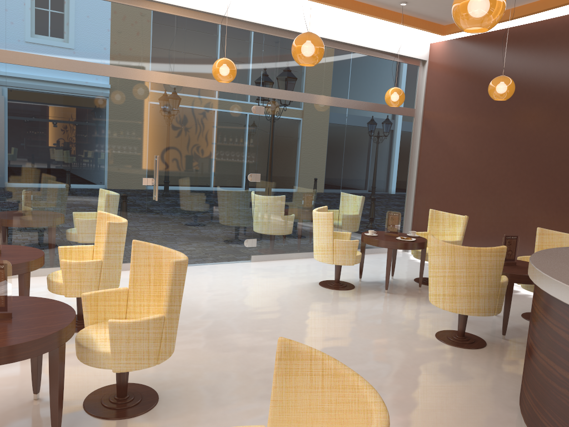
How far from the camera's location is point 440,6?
24.0ft

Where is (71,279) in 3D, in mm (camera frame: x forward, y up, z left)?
(4210, -563, 1821)

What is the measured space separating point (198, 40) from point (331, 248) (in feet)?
10.9

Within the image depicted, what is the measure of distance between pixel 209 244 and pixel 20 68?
3.25 m

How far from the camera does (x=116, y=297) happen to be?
137 inches

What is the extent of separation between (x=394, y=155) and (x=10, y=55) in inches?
239

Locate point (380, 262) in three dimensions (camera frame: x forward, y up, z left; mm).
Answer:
(8227, -812, -1610)

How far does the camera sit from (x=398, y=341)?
468cm

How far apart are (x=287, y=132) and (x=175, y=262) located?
4.94 metres

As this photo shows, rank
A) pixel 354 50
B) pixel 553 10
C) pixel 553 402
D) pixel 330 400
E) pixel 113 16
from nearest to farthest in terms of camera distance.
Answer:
pixel 330 400 < pixel 553 402 < pixel 113 16 < pixel 553 10 < pixel 354 50

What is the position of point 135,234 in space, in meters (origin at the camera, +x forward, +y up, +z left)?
(6.60, -0.28, 2.00)

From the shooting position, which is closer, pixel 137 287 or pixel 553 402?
pixel 553 402

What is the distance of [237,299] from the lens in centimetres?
564

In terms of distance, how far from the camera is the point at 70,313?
9.61 ft

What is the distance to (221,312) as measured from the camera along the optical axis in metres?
5.19

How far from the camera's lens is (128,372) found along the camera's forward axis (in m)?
3.25

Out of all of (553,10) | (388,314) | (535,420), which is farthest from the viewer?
(553,10)

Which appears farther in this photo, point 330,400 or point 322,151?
point 322,151

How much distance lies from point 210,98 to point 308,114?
1.65 m

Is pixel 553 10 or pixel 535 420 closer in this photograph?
pixel 535 420

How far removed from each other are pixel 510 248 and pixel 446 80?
423 centimetres

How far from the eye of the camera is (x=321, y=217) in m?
6.18

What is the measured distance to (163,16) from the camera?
640cm
